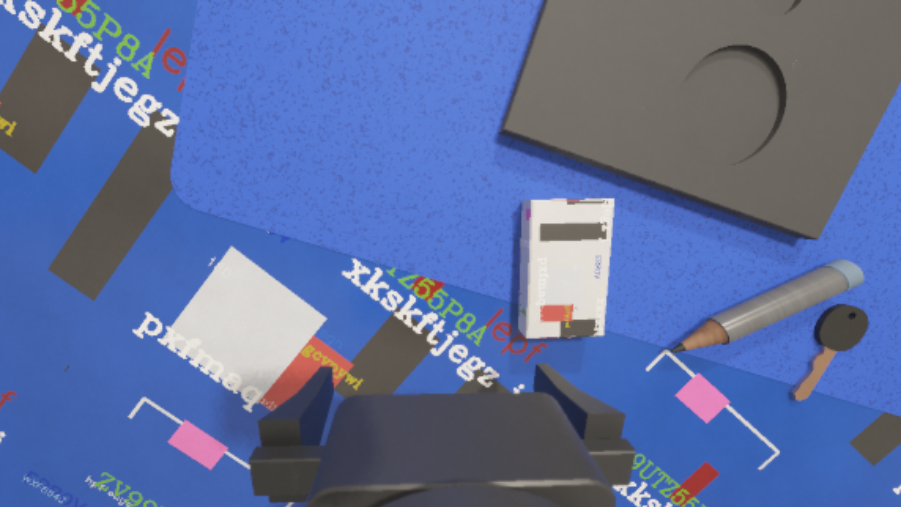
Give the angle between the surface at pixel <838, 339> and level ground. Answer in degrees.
0 deg.
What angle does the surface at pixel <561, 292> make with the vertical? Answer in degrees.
90 deg.
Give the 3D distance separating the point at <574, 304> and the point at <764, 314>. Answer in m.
0.093 metres.
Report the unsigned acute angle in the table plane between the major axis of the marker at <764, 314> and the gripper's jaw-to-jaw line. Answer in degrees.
27 deg.
